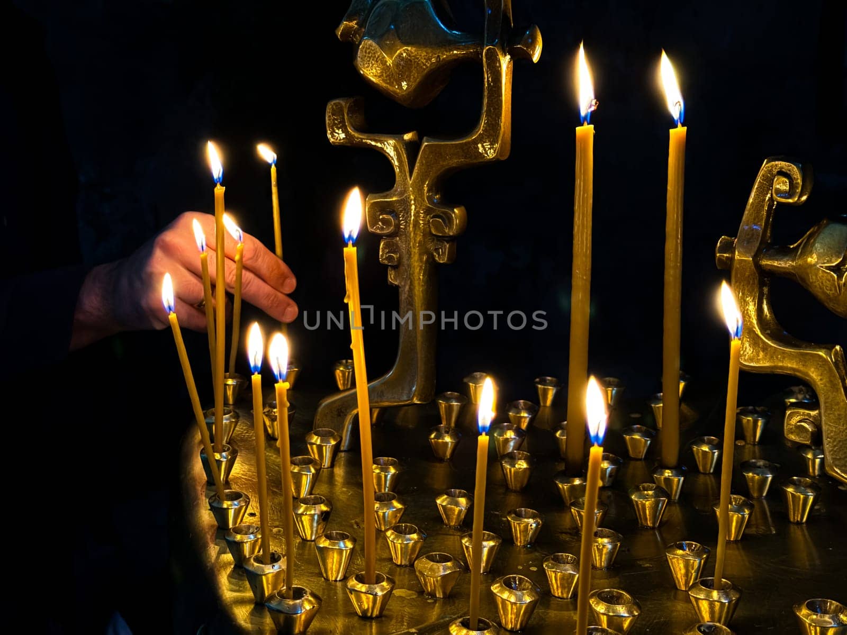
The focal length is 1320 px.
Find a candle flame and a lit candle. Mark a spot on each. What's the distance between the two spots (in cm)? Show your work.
Candle flame: pixel (584, 87), depth ≈ 85.5 cm
Lit candle: pixel (582, 270), depth ≈ 90.2 cm
Offset across the image ≈ 11.7 cm
Depth offset = 90.2 − 85.5 = 4.7 cm
Distance = √(offset across the image² + depth offset²) = √(11.7² + 4.7²) = 12.6 cm
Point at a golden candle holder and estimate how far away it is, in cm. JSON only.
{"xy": [714, 600], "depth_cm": 74.4}
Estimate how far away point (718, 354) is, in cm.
118.0
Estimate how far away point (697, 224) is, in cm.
116.3
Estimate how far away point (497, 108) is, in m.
0.911
